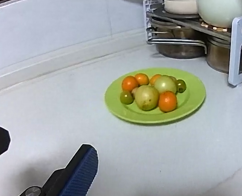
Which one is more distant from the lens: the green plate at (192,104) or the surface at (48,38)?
surface at (48,38)
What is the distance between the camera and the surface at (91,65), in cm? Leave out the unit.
70
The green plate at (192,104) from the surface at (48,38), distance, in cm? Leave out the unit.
49
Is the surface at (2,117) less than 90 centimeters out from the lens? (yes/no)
yes
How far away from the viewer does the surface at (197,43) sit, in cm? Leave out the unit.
57
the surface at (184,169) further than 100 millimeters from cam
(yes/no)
yes
